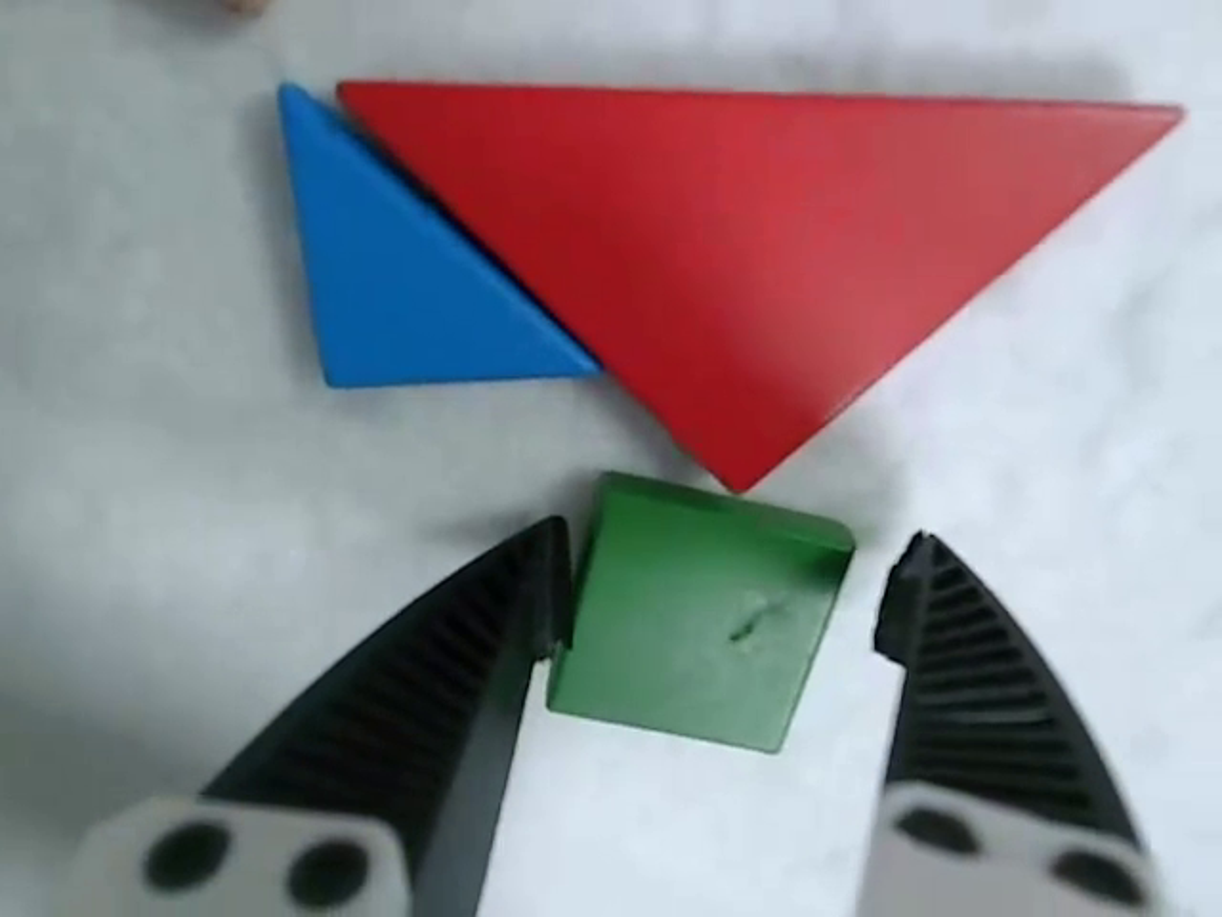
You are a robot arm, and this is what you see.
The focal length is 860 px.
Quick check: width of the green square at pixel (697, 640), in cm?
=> Approximately 3.5 centimeters.
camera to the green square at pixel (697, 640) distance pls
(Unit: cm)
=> Estimated at 12.0 centimeters.
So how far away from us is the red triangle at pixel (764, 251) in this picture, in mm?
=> Maybe 104 millimeters.
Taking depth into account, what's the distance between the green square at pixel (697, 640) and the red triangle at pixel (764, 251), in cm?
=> ~5.3 centimeters
